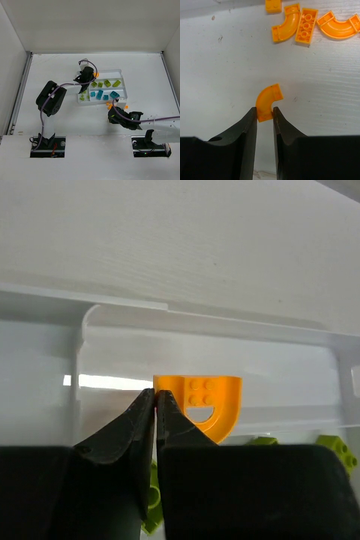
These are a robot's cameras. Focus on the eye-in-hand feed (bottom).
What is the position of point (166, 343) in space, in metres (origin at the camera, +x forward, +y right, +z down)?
(0.221, -0.010, -0.013)

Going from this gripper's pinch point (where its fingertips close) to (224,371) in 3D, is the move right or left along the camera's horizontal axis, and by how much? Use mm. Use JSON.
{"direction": "right", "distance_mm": 45}

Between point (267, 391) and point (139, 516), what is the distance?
19.0cm

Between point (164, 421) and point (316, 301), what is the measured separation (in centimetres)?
26.7

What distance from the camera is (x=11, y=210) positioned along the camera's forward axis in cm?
19.3

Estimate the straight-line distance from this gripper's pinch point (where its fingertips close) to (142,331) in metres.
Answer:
0.08

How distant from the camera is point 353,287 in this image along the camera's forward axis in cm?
33.8

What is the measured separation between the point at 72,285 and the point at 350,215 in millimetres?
346

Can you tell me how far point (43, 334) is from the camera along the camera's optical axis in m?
0.19

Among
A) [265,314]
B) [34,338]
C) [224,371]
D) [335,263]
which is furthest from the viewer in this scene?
[335,263]

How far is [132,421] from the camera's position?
0.323 feet

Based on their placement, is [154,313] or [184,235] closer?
[154,313]

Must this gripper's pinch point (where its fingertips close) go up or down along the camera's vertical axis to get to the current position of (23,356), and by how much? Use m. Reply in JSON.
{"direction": "up", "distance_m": 0.020}

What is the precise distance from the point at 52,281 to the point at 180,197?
13.7 centimetres

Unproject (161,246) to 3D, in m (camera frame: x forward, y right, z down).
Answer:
(0.238, -0.015, -0.092)

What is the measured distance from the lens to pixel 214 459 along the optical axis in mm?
33

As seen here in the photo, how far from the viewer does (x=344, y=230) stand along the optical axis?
1.142 feet

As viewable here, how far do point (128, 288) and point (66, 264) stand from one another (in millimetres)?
45

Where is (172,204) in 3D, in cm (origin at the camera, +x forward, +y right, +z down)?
(25.0, -0.6, -13.2)

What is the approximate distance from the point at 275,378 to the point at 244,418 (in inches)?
1.97

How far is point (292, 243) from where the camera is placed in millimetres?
306

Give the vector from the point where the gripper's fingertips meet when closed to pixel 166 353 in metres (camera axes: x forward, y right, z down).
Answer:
(0.071, 0.000, -0.023)

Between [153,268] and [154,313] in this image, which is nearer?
[154,313]

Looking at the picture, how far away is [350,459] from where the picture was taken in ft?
0.83

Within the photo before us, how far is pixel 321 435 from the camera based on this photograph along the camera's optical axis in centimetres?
27.1

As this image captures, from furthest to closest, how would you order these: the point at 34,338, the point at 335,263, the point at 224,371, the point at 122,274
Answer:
1. the point at 335,263
2. the point at 224,371
3. the point at 122,274
4. the point at 34,338

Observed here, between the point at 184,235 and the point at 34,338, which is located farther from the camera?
the point at 184,235
